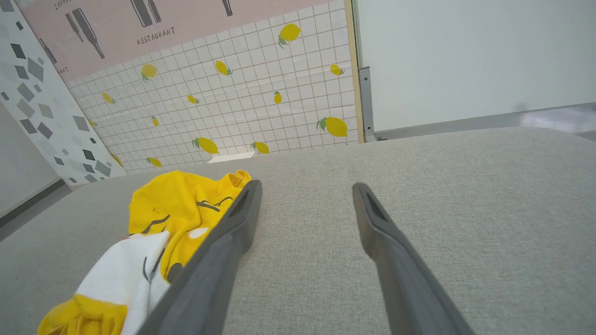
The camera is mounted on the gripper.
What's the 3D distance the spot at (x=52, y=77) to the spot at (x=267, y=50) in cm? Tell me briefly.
About 103.1 centimetres apart.
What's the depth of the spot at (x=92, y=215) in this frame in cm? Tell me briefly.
39.1 centimetres from the camera.
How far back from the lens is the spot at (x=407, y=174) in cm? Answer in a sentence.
It's roughly 29.9 centimetres from the lens.
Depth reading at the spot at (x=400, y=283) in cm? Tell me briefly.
Close to 6.6 centimetres.
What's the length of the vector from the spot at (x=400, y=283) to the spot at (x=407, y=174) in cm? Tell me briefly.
Approximately 25.9 centimetres.
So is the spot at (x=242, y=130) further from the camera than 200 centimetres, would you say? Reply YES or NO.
NO
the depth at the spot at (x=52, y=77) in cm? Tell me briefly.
98.9 centimetres from the camera.
